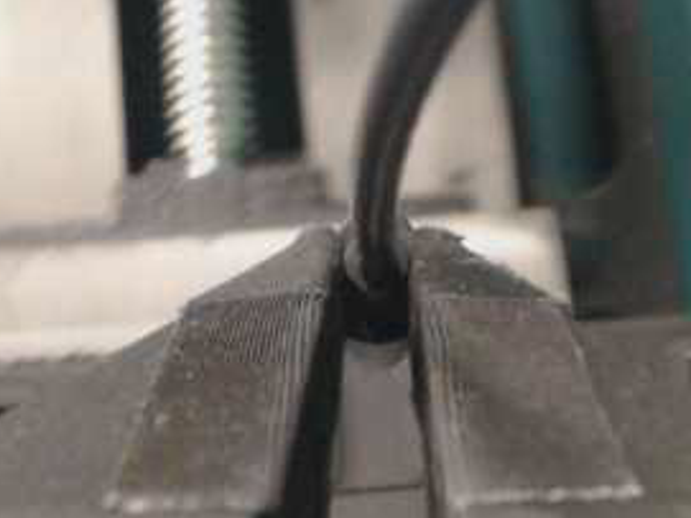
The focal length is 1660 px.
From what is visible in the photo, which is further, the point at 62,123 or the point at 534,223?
the point at 62,123

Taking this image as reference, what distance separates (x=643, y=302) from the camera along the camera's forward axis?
298 millimetres

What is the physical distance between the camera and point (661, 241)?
30.0cm

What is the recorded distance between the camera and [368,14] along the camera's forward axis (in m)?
0.288

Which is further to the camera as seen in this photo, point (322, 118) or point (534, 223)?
point (322, 118)

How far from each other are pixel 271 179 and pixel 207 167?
11 mm

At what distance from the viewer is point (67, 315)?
0.245 metres

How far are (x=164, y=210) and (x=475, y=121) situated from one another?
0.059 m

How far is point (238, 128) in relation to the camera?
0.268m

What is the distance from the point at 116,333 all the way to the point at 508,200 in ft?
0.242

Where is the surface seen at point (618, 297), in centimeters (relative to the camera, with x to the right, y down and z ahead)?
(4.9, 0.7, 29.8)

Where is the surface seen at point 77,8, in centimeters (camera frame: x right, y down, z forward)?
(-4.6, -4.3, 28.5)

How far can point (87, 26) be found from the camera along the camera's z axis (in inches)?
11.21

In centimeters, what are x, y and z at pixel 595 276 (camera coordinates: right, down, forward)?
(4.5, 0.3, 29.8)

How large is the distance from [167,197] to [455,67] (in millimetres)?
59

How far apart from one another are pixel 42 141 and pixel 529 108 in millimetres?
95

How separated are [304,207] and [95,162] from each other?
4.2 centimetres

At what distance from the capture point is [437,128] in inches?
11.15

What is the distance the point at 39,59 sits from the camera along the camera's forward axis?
28.3 centimetres

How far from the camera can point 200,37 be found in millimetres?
270
